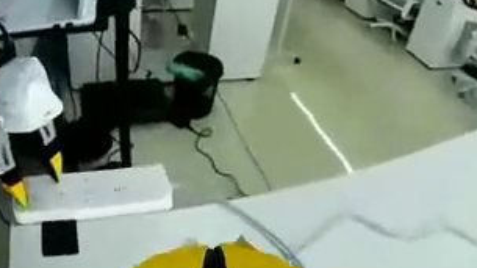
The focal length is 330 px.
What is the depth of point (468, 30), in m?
2.78
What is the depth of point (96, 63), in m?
1.78
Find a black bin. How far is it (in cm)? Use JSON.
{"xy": [199, 71], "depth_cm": 161.7}
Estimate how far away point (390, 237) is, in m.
0.42
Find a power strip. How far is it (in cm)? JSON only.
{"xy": [100, 193], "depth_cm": 41.9}
